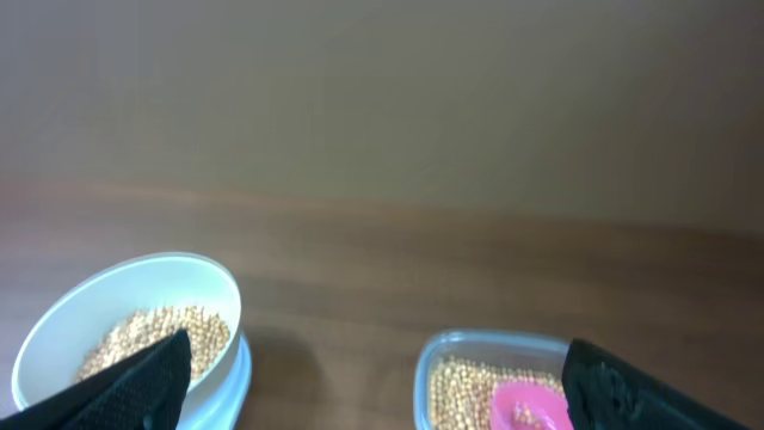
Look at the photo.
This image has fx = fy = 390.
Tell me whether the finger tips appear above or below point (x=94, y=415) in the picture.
In the picture, the finger tips are above point (x=94, y=415).
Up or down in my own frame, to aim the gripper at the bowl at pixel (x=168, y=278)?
It's down in the gripper's frame.
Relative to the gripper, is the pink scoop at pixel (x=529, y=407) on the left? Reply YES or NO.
NO
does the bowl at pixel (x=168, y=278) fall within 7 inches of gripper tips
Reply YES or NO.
NO
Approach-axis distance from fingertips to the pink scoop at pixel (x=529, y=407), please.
Estimated 0.162 metres.
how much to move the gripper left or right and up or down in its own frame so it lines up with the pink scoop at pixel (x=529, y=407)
It's 0.130 metres right and 0.219 metres down.
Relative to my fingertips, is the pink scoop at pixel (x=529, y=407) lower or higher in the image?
In the image, the pink scoop at pixel (x=529, y=407) appears lower than the fingertips.
